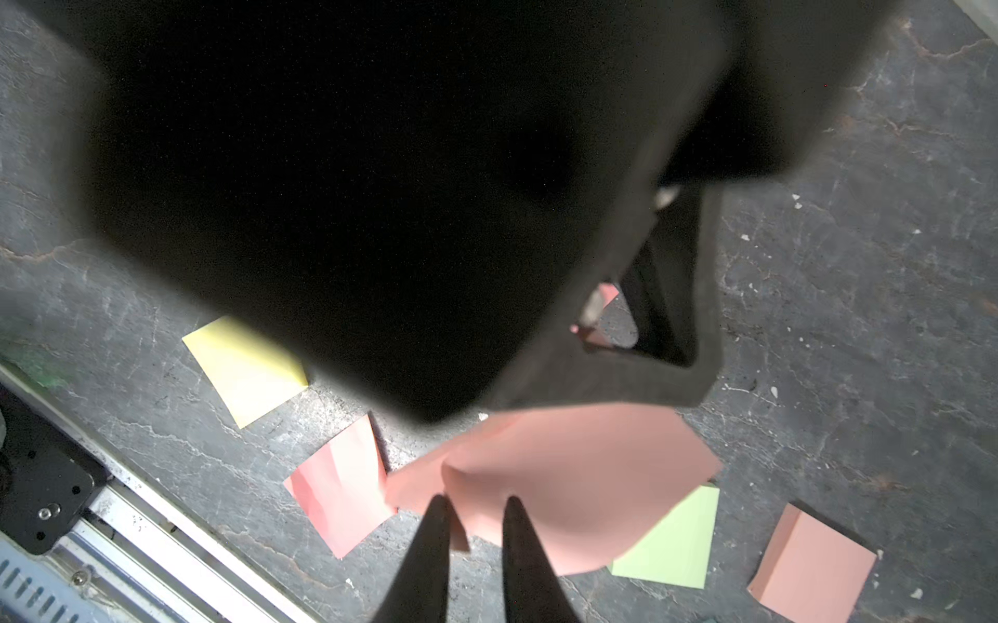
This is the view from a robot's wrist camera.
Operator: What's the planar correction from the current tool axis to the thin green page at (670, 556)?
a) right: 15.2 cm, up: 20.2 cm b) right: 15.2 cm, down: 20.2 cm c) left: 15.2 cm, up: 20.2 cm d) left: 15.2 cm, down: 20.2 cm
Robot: b
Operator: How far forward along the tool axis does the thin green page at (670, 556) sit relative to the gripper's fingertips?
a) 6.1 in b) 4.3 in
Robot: b
